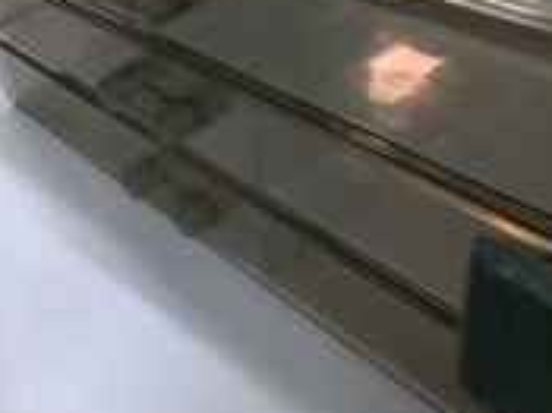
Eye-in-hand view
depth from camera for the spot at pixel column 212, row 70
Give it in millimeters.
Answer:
162 millimeters
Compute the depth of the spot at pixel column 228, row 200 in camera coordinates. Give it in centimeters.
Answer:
19.0 centimeters
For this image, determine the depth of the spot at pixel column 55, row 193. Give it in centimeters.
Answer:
24.0 centimeters
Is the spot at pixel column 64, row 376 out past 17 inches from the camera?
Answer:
Nope
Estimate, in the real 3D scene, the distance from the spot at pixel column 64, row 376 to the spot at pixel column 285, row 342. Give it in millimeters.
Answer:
62 millimeters
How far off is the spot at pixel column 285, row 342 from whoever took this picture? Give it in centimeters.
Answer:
18.9 centimeters
